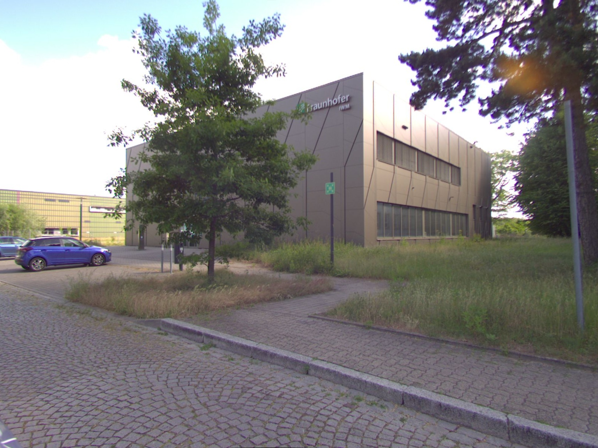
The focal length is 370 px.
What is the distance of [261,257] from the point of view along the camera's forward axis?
1758 cm

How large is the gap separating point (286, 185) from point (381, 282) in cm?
417

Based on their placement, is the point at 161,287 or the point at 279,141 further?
the point at 161,287

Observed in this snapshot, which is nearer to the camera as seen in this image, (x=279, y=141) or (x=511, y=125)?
(x=279, y=141)

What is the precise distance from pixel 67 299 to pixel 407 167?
864 inches

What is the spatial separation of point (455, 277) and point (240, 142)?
6478 mm

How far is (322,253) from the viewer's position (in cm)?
1539

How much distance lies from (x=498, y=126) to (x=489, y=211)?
3684cm

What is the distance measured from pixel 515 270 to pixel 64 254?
720 inches

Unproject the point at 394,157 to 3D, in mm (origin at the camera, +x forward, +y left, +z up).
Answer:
(24145, -6017, 4092)

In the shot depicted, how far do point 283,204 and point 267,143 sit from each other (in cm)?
173

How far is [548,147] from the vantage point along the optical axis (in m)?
42.7

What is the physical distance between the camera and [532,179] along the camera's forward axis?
44094 millimetres

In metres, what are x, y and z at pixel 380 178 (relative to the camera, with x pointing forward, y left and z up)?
(22.49, -4.83, 2.61)

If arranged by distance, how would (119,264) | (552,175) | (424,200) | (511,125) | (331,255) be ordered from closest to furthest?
(511,125) < (331,255) < (119,264) < (424,200) < (552,175)

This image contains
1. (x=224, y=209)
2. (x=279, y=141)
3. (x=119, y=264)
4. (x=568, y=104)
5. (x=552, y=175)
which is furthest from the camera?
(x=552, y=175)

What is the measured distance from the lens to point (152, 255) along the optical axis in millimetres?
24622

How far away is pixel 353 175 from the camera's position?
21064 mm

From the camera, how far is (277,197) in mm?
8428

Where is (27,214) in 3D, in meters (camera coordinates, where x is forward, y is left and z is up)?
(63.44, 48.46, 1.55)

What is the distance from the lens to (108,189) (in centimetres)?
786

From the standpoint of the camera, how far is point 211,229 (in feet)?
31.8

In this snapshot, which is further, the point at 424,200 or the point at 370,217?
the point at 424,200
